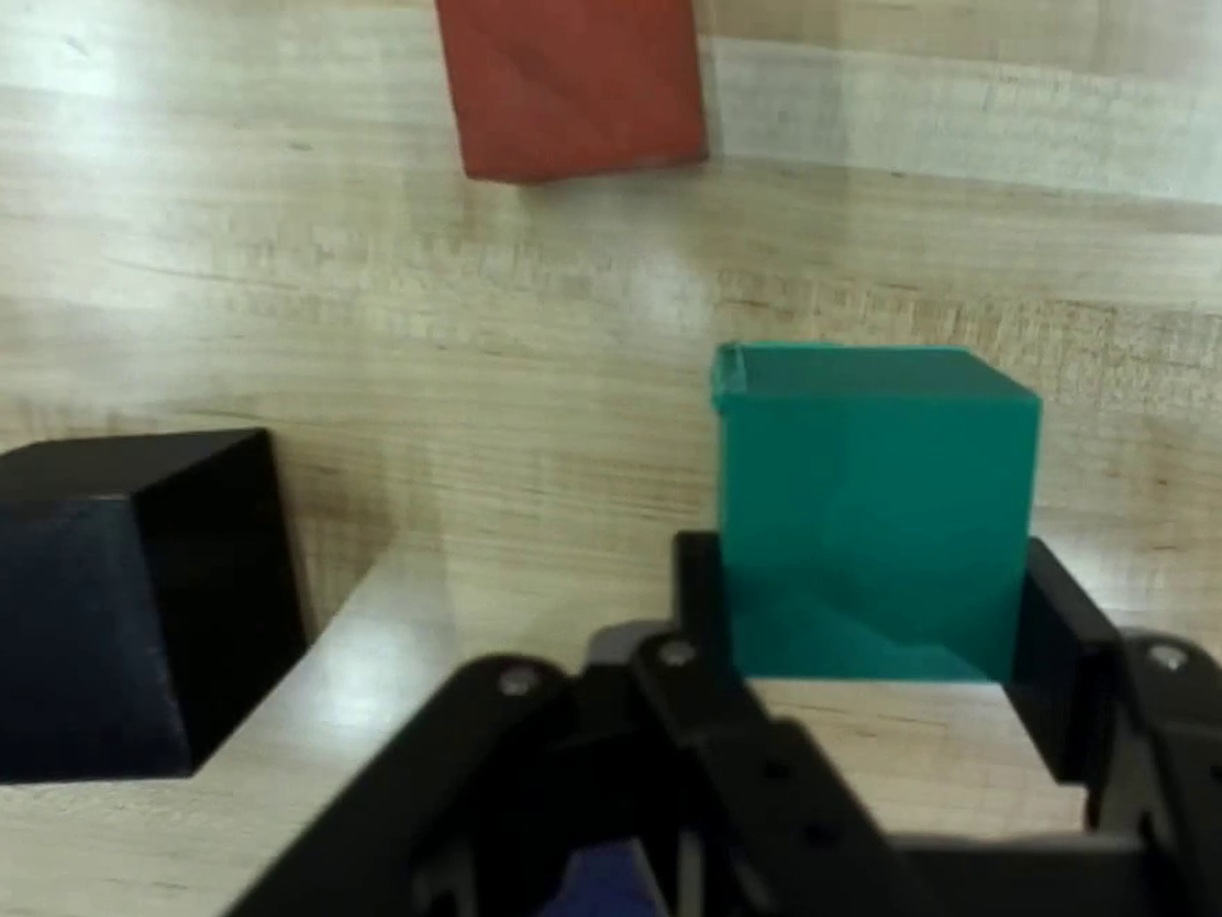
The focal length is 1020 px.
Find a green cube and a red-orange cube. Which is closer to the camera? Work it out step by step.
Green cube: at (878, 525), depth ~ 15.1 cm
Red-orange cube: at (575, 88), depth ~ 19.0 cm
Compare the depths: 15.1 < 19.0
Closer to the camera: green cube
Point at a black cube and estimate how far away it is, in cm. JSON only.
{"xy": [10, 635], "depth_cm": 21.9}
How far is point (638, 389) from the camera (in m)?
0.266
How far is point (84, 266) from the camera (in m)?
0.266
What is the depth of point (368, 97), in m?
0.250
